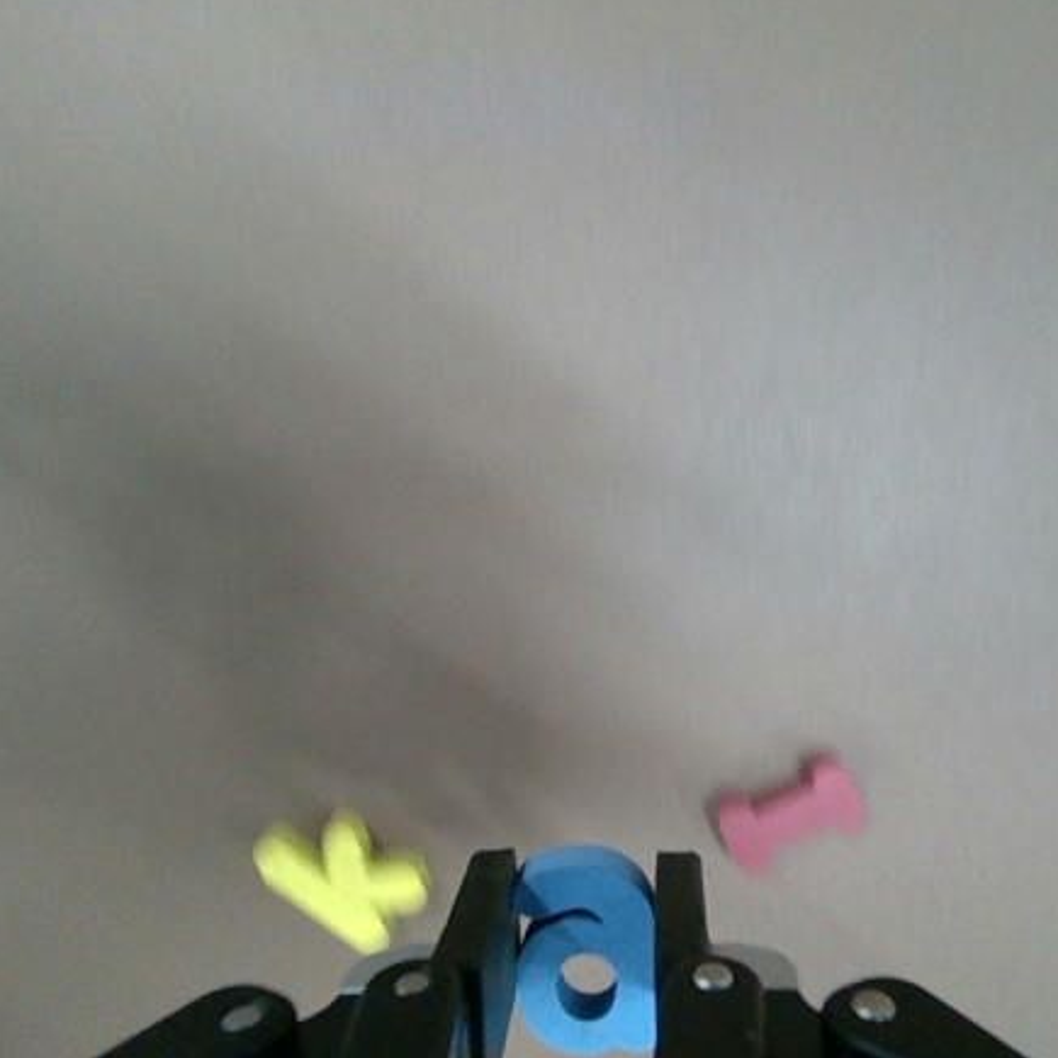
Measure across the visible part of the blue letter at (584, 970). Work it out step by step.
Physical span ≈ 3.2 cm
Edge pixels: (584, 845), (584, 1054)
Span in the image = 1054 - 845 = 209 px
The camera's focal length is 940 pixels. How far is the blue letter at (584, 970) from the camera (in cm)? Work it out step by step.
Distance = focal length · physical span / span in the image = 940 · 3.2 / 209 = 14.4 cm
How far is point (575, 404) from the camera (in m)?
0.194
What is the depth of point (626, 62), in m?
0.184
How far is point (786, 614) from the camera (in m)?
0.203
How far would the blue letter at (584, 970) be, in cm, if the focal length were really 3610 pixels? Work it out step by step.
Distance = focal length · physical span / span in the image = 3610 · 3.2 / 209 = 55.3 cm
